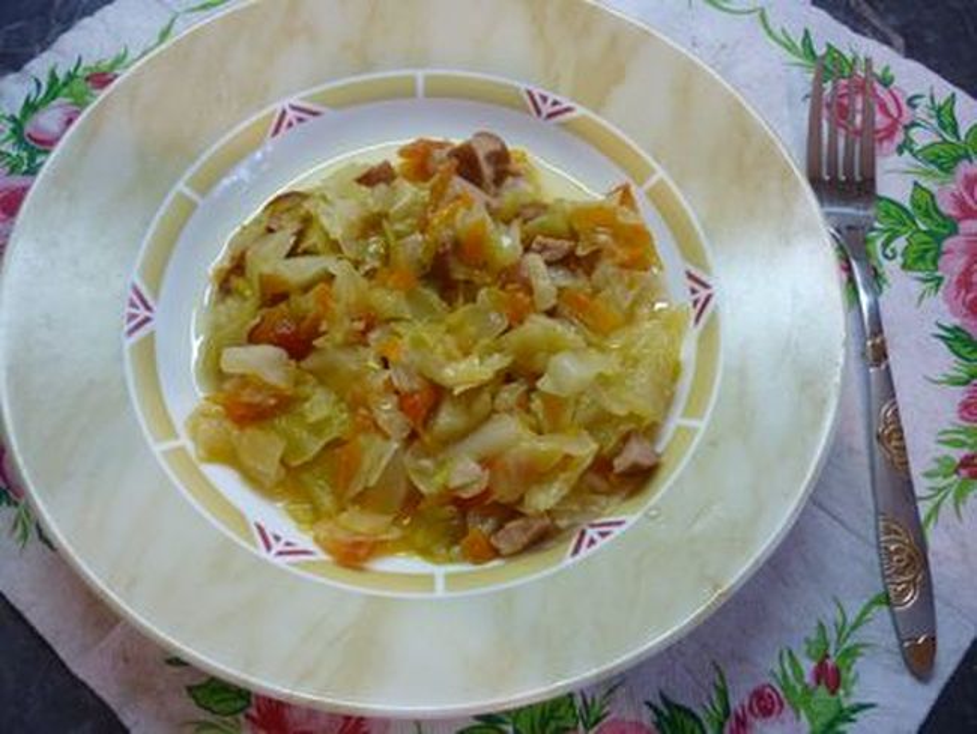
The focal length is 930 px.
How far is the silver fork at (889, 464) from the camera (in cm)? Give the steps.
Opposite edges: (839, 77), (909, 671)
True size ≈ 18.0 cm
Size in the image = √((909 - 839)² + (671 - 77)²) = 598 px
Distance = focal length × true size / size in the image = 930 × 18.0 / 598 = 28.0 cm
